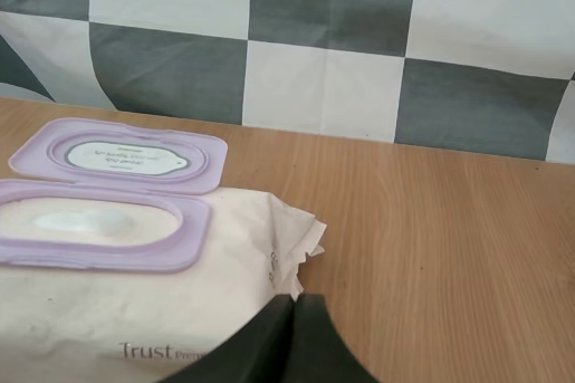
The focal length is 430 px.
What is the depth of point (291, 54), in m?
0.42
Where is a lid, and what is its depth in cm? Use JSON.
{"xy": [101, 153], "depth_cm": 25.8}
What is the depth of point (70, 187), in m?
0.22
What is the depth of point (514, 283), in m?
0.30
